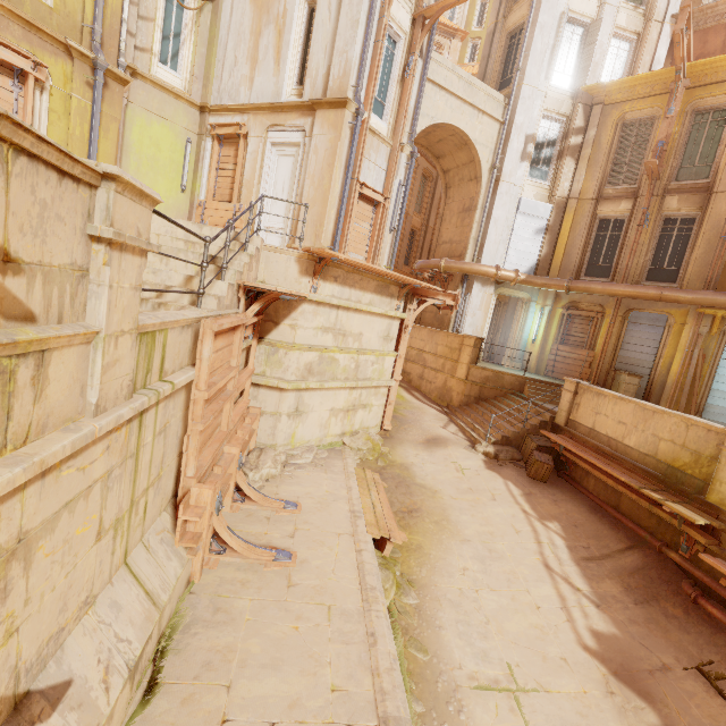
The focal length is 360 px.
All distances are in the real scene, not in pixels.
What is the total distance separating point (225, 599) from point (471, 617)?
13.7 feet

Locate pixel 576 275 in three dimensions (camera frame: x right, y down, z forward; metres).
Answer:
(9.53, -3.92, 16.17)

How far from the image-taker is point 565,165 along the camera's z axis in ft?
52.4

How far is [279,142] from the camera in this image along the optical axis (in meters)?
11.6

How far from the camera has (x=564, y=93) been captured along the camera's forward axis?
1572cm

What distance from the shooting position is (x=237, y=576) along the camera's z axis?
16.9ft

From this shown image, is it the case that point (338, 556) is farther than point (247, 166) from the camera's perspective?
No

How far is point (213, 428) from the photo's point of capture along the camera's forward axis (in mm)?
5918

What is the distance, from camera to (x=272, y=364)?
873 centimetres

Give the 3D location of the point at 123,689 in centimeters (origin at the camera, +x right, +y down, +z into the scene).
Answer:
(-206, 280, 312)

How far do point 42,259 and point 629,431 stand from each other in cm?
1139

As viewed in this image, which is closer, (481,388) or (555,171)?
(481,388)

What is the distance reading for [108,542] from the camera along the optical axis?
3.29m

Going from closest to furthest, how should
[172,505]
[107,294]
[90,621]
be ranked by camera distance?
1. [107,294]
2. [90,621]
3. [172,505]

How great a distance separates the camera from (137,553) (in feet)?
12.9

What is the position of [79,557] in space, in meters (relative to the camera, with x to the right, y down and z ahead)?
(-2.22, 1.53, 2.85)

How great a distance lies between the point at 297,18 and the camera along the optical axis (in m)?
11.3

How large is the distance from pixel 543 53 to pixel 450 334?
12091 millimetres

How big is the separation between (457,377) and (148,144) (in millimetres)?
13856

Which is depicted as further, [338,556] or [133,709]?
[338,556]

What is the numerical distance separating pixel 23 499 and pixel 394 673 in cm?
416

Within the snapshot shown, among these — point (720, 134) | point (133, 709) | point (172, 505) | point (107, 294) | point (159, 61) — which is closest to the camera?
point (107, 294)

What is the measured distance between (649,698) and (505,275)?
13.7 meters
